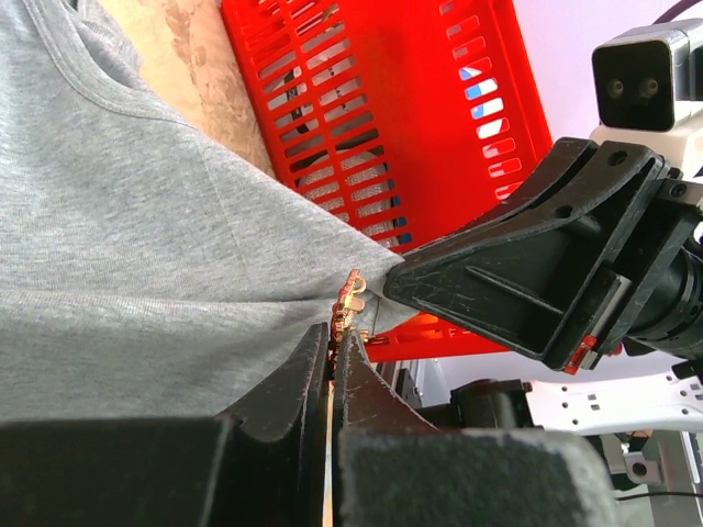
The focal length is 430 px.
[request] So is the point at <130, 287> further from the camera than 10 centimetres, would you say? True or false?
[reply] True.
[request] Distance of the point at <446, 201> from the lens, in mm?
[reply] ~352 millimetres.
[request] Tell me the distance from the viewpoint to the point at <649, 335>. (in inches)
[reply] ~8.7 inches.
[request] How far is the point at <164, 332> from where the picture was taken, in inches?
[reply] ~6.5 inches.
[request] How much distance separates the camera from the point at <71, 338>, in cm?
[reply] ~15.7 centimetres.
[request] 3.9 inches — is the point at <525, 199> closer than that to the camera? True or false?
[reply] False.
